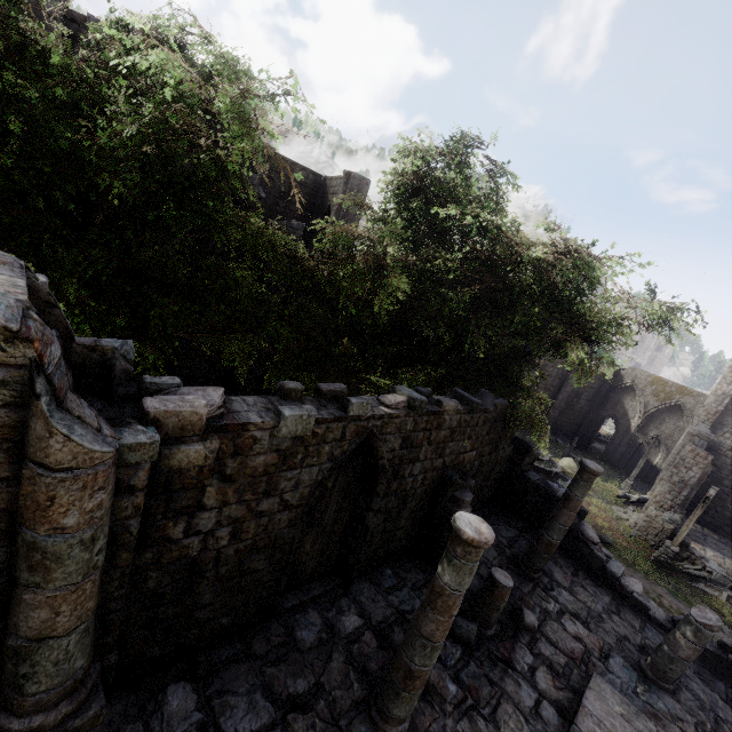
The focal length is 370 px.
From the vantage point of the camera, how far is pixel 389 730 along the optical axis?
5.98 metres

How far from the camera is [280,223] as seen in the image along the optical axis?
55.3 feet

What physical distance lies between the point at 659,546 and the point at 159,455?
25.7 meters

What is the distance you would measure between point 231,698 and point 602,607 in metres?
10.8

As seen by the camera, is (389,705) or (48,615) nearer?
(48,615)

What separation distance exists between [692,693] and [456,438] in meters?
8.55

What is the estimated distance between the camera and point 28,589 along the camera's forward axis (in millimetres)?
3385

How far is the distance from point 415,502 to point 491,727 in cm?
426

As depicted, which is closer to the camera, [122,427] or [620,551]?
[122,427]

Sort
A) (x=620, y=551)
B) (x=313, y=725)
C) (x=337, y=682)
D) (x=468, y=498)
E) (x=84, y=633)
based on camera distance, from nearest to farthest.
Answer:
(x=84, y=633) → (x=313, y=725) → (x=337, y=682) → (x=468, y=498) → (x=620, y=551)

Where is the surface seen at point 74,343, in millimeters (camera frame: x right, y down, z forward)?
(-3069, -235, 3859)

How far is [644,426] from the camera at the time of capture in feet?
120

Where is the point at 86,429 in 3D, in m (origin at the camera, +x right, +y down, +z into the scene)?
(-2.44, 0.55, 3.19)

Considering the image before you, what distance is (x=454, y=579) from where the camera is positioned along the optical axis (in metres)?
5.33

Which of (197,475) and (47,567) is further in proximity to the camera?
(197,475)

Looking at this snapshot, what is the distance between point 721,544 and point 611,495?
7.14 meters

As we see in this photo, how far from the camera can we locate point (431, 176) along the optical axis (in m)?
8.73

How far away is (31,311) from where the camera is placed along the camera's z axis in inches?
111

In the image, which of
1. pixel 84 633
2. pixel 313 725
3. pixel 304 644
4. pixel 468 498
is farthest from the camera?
pixel 468 498

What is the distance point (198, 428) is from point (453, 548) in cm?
393

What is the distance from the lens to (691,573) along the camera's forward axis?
18.6 m

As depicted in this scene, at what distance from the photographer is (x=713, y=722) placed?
856 cm

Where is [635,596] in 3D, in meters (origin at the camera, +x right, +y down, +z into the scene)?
(8.49, 7.26, 11.53)
